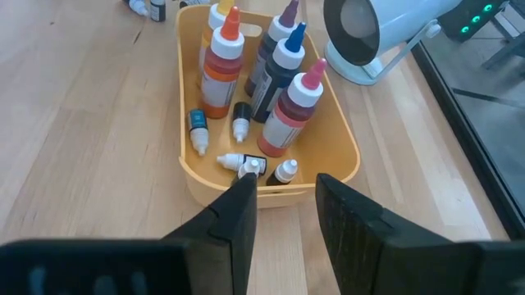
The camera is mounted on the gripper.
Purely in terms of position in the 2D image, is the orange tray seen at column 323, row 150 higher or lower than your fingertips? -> higher
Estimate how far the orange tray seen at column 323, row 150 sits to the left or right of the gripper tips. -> 5.0cm right
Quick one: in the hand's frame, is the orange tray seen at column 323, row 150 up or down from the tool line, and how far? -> 3.8cm down
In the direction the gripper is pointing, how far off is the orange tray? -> ~14.9cm
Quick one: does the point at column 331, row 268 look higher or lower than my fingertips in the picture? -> lower
